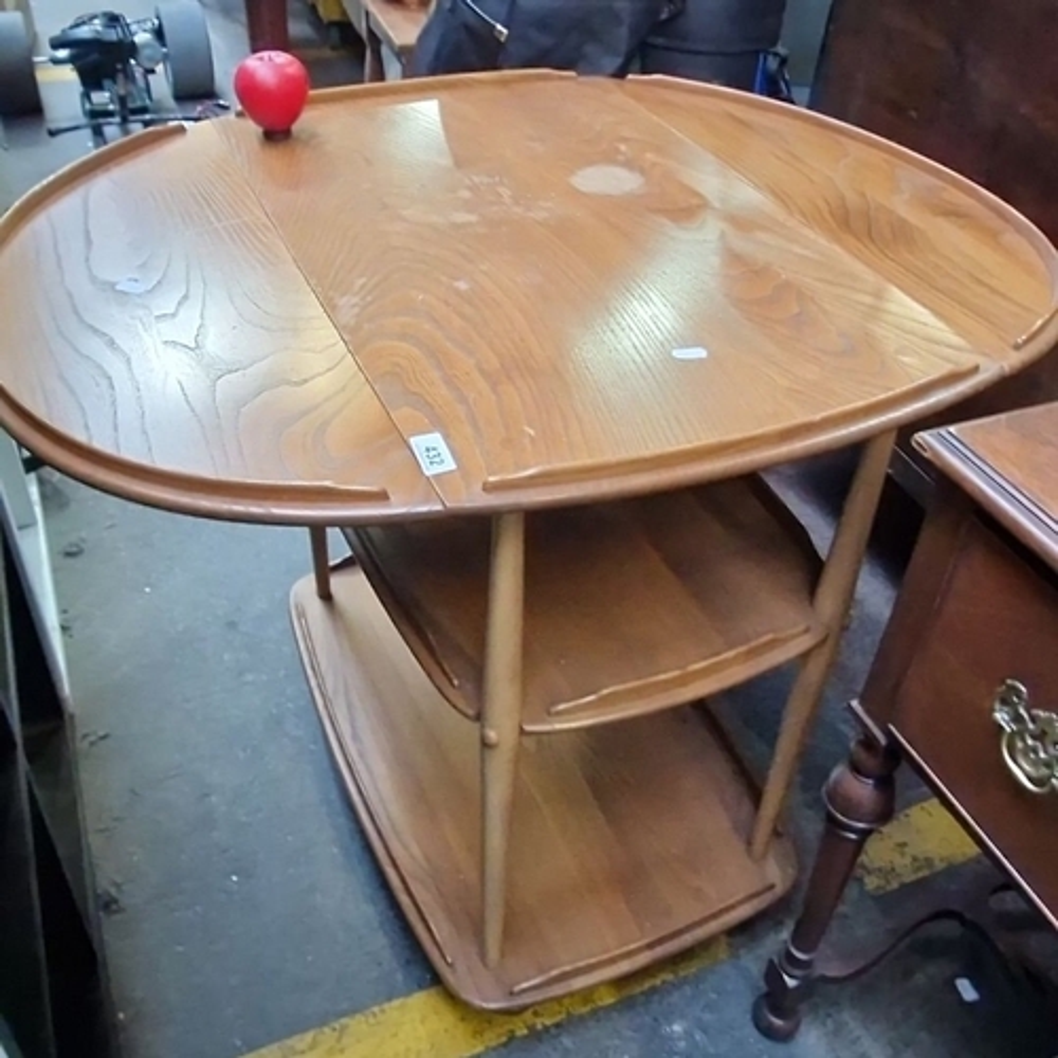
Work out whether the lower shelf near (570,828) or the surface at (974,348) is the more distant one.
The lower shelf near (570,828).

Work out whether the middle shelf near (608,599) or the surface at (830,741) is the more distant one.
The surface at (830,741).

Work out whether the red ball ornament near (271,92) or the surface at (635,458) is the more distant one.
The red ball ornament near (271,92).

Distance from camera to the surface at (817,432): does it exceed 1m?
Yes.

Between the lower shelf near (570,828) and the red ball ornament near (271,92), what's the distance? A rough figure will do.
0.83m.

